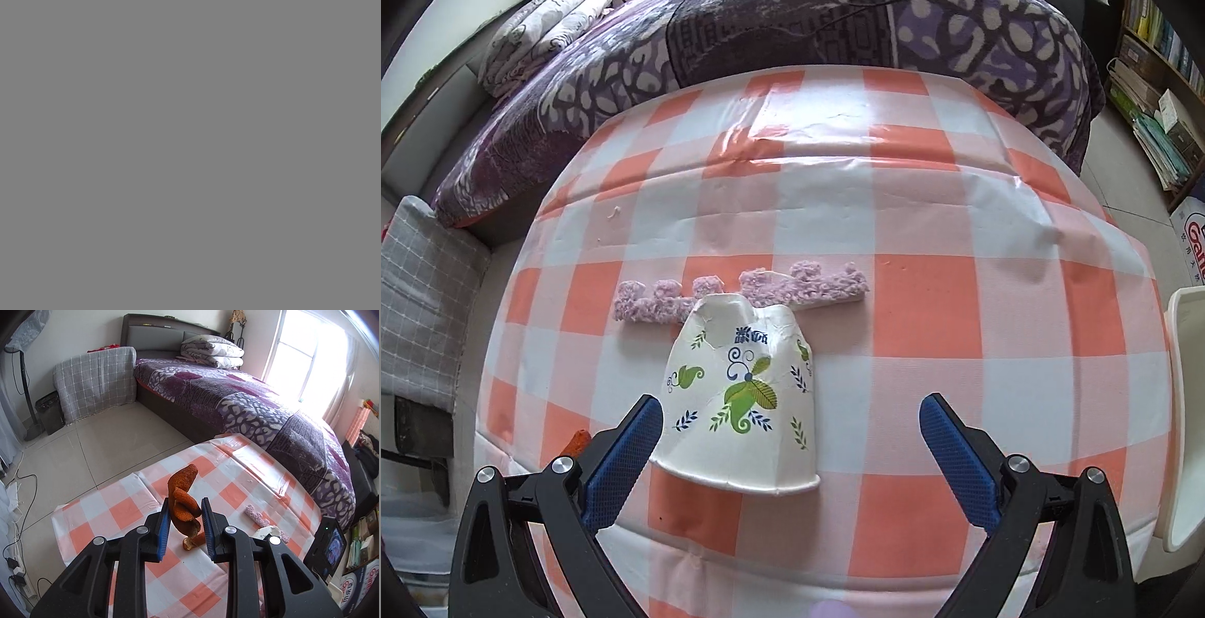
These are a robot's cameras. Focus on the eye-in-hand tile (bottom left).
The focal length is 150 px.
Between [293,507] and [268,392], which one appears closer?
[293,507]

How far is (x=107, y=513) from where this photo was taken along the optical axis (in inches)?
10.15

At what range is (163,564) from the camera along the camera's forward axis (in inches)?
8.49

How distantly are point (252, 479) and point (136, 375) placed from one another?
1.120 meters

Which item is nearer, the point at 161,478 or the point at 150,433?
the point at 161,478

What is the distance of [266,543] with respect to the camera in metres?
0.063

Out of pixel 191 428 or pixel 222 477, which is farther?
pixel 191 428

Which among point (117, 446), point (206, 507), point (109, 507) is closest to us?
point (206, 507)

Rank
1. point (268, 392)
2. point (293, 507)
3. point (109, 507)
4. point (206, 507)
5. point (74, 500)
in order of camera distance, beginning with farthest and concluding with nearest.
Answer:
point (268, 392) > point (74, 500) > point (293, 507) > point (109, 507) > point (206, 507)

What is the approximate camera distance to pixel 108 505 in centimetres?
27.0

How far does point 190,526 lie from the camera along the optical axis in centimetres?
10.5

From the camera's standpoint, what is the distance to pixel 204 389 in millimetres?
644

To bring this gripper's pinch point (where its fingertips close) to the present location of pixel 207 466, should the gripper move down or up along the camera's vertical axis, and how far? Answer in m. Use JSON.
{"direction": "up", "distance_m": 0.036}

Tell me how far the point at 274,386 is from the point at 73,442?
9.335ft

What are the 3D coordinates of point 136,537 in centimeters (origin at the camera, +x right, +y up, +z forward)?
(-2.6, -3.7, 6.7)

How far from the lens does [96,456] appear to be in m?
0.688

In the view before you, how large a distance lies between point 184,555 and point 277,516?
10.03 inches

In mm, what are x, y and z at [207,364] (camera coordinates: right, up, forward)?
(218, 1107, 1287)

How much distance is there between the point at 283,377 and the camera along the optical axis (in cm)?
171.6

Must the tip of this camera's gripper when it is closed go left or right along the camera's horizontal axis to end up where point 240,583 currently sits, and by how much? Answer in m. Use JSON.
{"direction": "right", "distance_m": 0.020}

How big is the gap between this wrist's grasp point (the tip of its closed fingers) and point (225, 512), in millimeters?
206

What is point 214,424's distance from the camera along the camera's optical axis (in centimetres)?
64.9

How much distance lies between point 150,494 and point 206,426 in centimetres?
51.3

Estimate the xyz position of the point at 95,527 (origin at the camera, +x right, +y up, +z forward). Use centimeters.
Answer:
(-18.1, -12.0, 23.2)

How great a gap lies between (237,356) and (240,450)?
169.8cm

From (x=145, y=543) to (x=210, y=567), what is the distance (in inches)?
8.73

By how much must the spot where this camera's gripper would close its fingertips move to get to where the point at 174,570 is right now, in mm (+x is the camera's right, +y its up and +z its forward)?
(-22, -148, 80)
